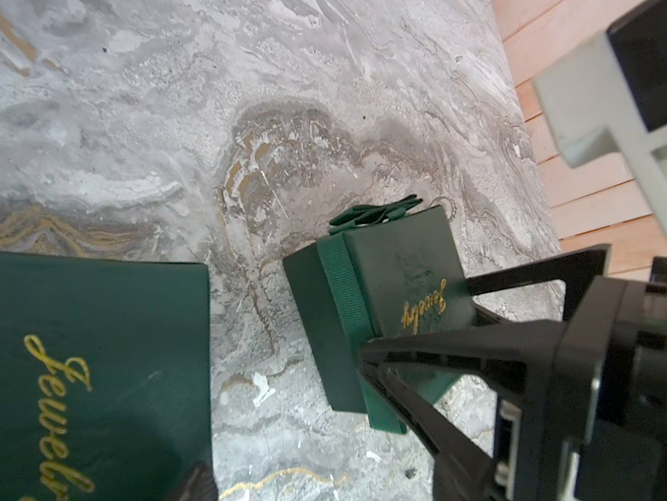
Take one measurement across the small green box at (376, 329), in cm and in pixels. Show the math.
Physical span: about 9.1 cm
Edges: (313, 350), (472, 299)
Span in the image = sqrt((472 - 313)^2 + (350 - 299)^2) = 167 px
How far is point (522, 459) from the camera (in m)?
0.094
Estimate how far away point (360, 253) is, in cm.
15.0
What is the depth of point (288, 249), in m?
0.190
